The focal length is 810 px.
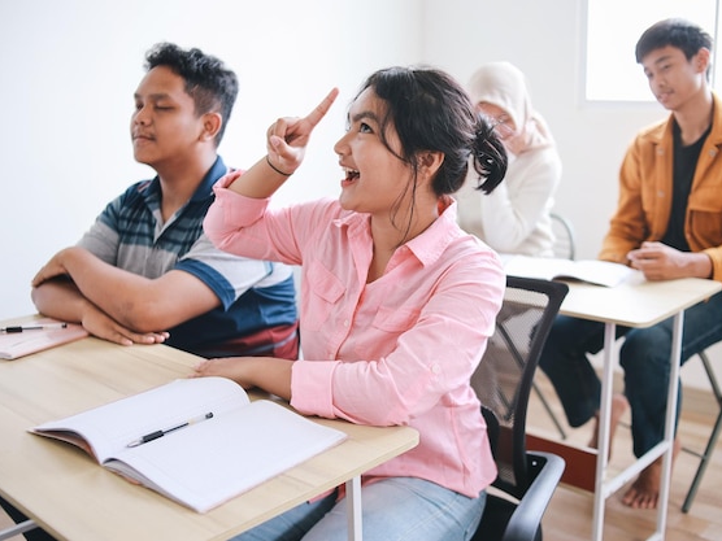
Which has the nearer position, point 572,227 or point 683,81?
point 683,81

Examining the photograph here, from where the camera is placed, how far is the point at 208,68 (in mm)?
2130

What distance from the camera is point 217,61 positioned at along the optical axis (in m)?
2.15

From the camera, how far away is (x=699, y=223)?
2593mm

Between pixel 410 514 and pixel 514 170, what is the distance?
1815 mm

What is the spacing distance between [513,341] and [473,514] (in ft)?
1.25

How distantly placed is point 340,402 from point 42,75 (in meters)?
1.84

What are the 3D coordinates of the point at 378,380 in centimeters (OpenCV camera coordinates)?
(3, 16, 121)

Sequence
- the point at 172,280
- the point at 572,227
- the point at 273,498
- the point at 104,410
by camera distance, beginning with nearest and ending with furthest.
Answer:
1. the point at 273,498
2. the point at 104,410
3. the point at 172,280
4. the point at 572,227

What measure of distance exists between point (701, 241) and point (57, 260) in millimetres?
1931

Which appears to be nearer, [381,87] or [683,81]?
[381,87]

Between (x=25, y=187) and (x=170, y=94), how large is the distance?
2.52ft

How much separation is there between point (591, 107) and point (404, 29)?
100cm

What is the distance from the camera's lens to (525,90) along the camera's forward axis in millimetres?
2860

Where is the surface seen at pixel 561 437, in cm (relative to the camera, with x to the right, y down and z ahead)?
(77, 64, 308)

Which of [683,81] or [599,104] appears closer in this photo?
[683,81]

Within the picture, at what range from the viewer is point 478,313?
129cm

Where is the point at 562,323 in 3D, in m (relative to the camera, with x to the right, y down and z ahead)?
(0.66, 0.17, 2.63)

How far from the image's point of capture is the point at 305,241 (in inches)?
64.4

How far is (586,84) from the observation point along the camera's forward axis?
11.1 feet

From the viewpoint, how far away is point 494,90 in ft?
9.20

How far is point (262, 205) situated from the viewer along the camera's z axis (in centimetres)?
163

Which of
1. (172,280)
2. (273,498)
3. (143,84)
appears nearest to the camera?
(273,498)
